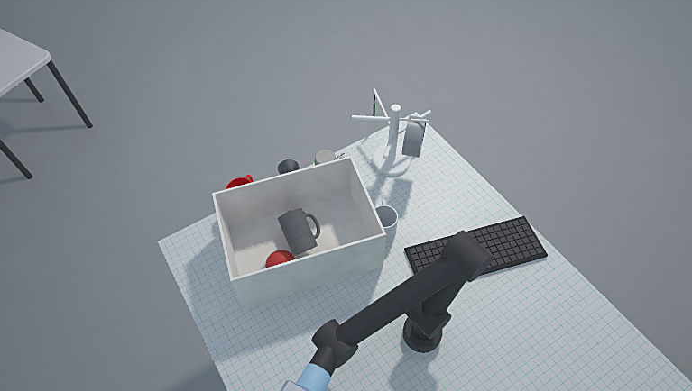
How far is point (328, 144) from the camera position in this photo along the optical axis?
2.430 metres

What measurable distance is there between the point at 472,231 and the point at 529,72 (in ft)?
5.469

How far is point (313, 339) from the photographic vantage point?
3.549 feet

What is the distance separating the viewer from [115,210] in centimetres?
222.9

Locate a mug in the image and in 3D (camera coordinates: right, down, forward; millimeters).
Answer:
(299, 231), at (-118, 89, 1240)

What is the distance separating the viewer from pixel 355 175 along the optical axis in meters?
1.329

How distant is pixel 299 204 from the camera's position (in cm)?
142.6

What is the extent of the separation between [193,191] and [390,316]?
1.512 metres

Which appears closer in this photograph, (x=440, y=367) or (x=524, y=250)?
(x=440, y=367)

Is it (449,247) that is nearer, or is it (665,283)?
(449,247)

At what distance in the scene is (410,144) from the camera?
1.331 metres

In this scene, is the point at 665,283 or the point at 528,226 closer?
the point at 528,226

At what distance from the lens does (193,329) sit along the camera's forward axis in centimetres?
190.7

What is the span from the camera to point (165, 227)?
217.2cm

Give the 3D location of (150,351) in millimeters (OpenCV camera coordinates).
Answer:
(-739, 591, 1859)

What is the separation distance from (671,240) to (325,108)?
1.677 metres

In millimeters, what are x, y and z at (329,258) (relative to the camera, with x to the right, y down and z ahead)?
(-39, 151, 1191)

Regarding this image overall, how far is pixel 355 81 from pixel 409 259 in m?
1.577
